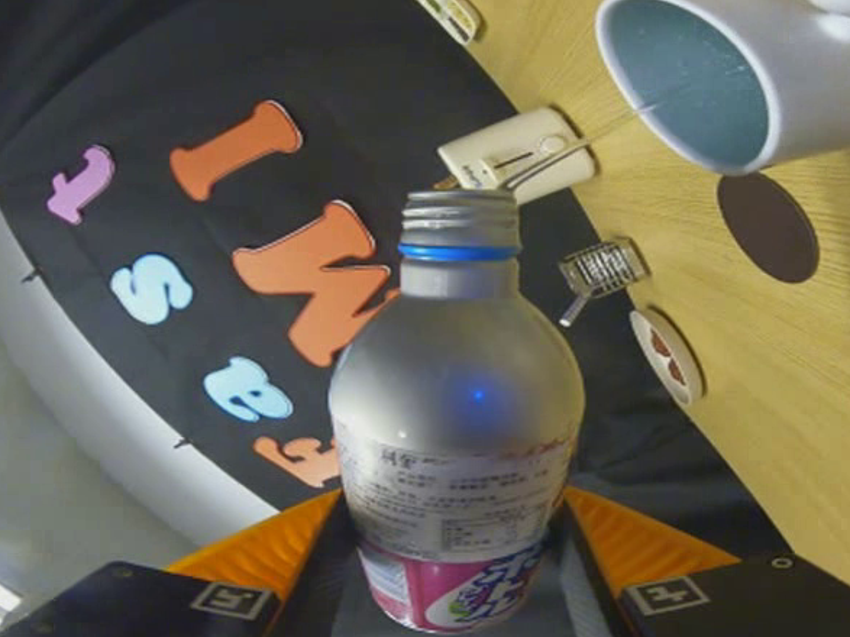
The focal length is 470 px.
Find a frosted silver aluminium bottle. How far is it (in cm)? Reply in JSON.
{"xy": [459, 391], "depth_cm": 9.1}
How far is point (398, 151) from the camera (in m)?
0.751
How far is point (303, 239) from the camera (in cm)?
82.7
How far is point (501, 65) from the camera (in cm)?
53.8
